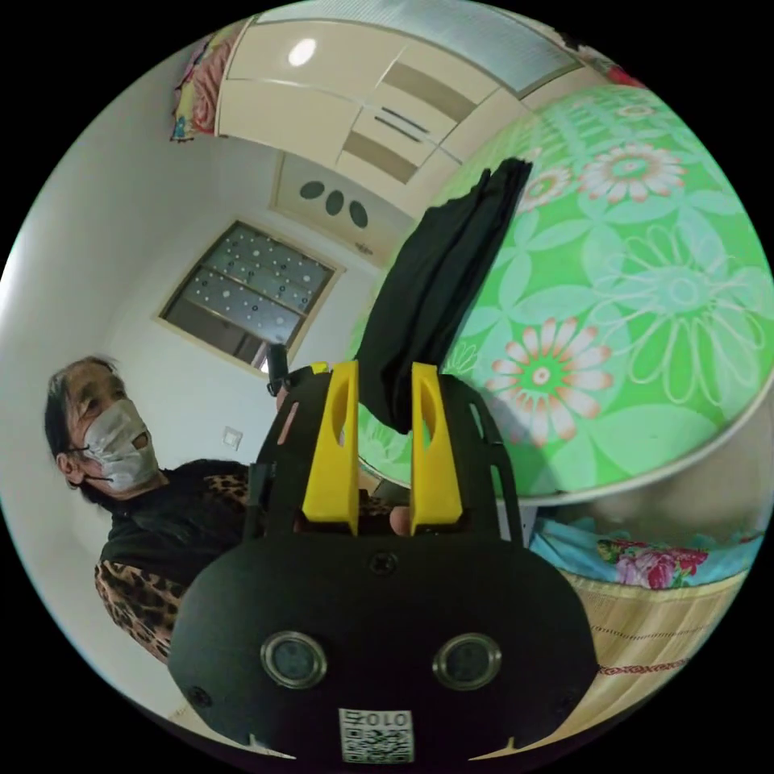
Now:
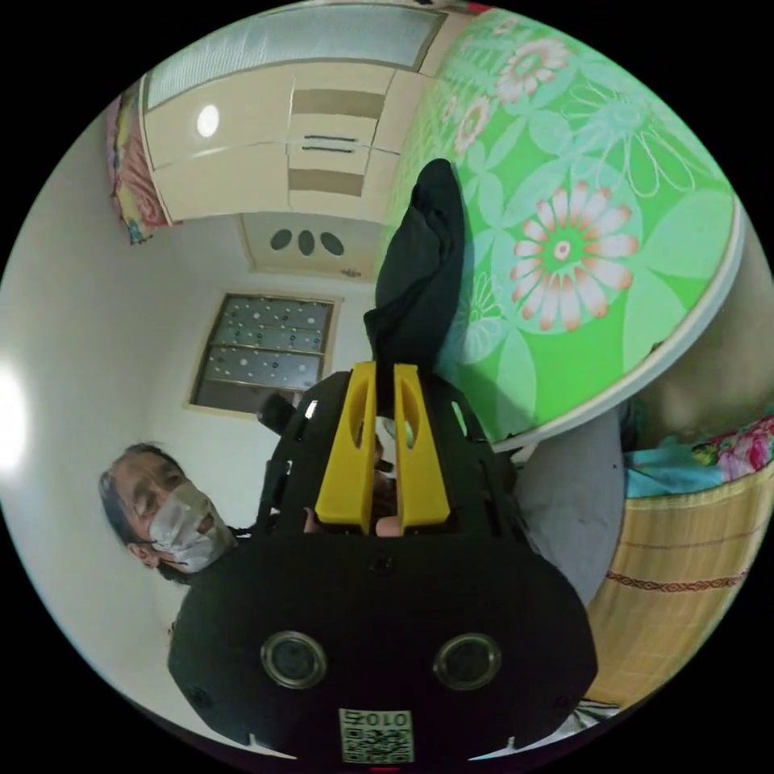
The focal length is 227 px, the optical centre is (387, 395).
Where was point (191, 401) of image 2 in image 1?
[161, 314]
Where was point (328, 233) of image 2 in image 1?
[359, 203]
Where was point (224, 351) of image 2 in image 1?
[211, 276]
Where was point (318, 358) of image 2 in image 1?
[299, 317]
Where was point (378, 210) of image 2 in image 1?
[415, 205]
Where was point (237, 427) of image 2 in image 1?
[198, 357]
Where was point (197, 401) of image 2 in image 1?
[167, 316]
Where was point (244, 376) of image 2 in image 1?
[221, 307]
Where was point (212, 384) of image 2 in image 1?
[187, 305]
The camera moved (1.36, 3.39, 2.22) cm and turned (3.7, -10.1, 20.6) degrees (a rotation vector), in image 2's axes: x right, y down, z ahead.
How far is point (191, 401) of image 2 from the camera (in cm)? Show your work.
In image 1: (161, 314)
Lens distortion: too large to triangulate
Estimated depth ≈ 175.1 cm
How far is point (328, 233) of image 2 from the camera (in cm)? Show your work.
In image 1: (359, 203)
Lens distortion: too large to triangulate
Estimated depth ≈ 172.2 cm
